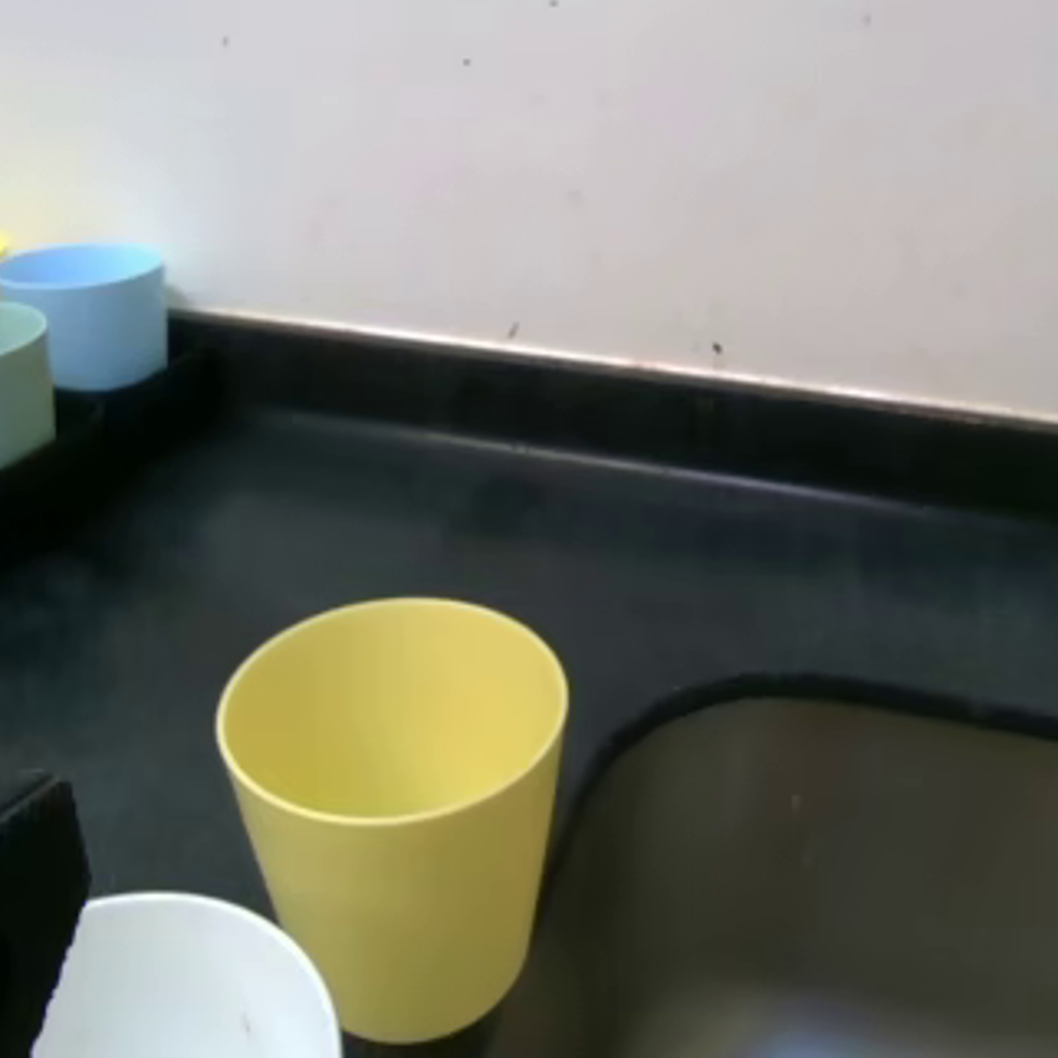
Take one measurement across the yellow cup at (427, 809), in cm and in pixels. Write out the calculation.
Physical span ≈ 6.6 cm
Endpoints: (262, 864), (558, 766)
Span in the image = √((558 - 262)² + (864 - 766)²) = 312 px
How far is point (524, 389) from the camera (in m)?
0.517
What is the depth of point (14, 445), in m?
0.423
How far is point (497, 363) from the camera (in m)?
0.516
